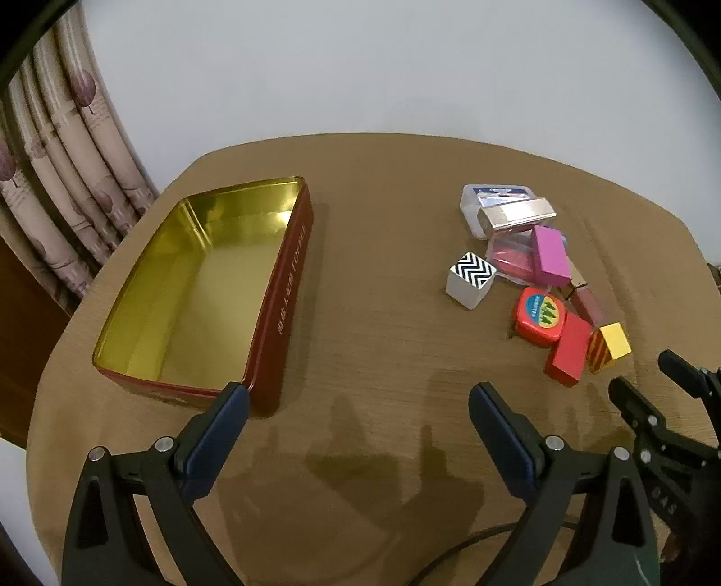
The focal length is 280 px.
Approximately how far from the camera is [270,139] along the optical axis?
46.8cm

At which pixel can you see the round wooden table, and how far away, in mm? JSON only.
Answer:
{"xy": [374, 324], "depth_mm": 201}

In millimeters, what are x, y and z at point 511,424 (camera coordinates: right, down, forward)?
(49, 38, 74)

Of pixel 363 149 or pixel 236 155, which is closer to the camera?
pixel 363 149

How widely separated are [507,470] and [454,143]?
17.22 inches

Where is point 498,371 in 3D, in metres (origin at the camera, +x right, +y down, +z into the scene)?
(0.096, 0.044, 0.172)

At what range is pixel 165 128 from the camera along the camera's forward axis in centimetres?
45.6

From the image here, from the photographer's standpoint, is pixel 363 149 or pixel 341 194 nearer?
pixel 341 194

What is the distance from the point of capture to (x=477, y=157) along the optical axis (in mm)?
332

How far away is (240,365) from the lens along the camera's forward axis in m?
0.19

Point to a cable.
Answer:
(451,555)

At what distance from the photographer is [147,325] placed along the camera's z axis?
0.23 m

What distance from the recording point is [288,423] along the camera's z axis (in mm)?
167

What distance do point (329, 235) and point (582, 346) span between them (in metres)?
0.24

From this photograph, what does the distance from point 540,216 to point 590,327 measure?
4.34 inches

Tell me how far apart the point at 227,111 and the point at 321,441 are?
24.03 inches

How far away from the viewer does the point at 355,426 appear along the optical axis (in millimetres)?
162

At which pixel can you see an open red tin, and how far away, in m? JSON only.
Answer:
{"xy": [289, 289], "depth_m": 0.204}

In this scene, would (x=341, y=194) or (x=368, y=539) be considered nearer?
(x=368, y=539)

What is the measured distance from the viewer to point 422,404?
0.16 metres
